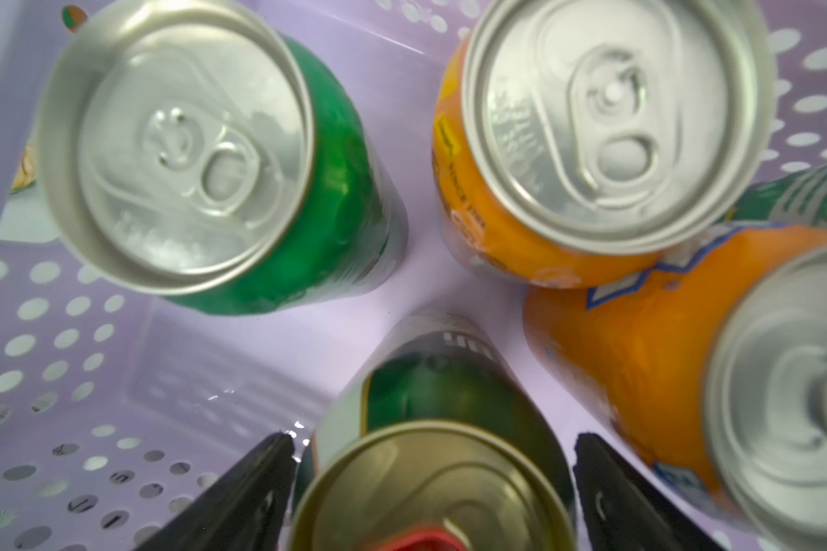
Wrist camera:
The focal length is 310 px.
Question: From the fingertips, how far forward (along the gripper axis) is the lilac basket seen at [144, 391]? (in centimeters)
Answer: 7 centimeters

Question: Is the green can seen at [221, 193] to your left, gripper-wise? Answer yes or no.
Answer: yes

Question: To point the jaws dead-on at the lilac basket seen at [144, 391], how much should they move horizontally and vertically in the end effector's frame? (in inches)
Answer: left 7 inches, down 2 inches

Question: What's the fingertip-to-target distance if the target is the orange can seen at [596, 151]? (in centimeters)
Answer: 9 centimeters

